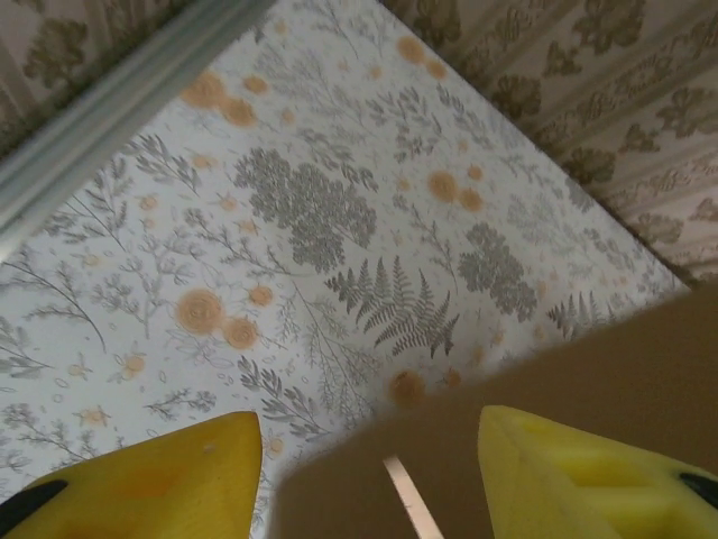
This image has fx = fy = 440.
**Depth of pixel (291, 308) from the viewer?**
16.5 inches.

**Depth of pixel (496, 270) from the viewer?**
20.7 inches.

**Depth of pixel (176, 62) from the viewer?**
16.9 inches.

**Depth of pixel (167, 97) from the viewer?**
16.4 inches.

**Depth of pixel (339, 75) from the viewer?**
19.5 inches.

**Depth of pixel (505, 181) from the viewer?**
22.1 inches.

